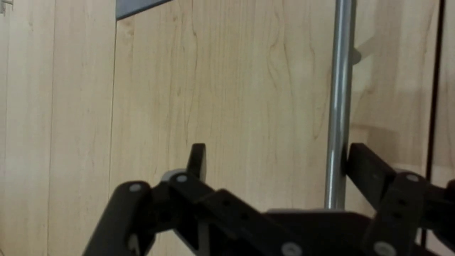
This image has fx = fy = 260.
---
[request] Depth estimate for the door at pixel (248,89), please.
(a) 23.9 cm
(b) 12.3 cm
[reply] a
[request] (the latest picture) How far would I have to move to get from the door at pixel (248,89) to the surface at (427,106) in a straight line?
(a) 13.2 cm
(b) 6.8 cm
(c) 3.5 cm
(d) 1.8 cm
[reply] a
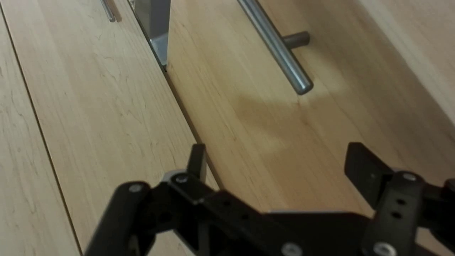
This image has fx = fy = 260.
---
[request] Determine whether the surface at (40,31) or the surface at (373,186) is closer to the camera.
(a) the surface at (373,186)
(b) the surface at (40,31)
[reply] a
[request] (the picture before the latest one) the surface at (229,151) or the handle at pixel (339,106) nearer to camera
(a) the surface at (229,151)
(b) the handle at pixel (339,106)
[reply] b
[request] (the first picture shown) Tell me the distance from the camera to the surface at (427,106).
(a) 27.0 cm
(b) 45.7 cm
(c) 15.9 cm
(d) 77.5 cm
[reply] c
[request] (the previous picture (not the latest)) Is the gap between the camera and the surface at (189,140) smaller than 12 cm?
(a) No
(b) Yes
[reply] a
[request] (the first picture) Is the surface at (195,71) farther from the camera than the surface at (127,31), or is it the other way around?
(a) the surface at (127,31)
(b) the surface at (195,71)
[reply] a
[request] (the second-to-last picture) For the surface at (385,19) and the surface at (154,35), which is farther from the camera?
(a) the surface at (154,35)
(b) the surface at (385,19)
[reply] a
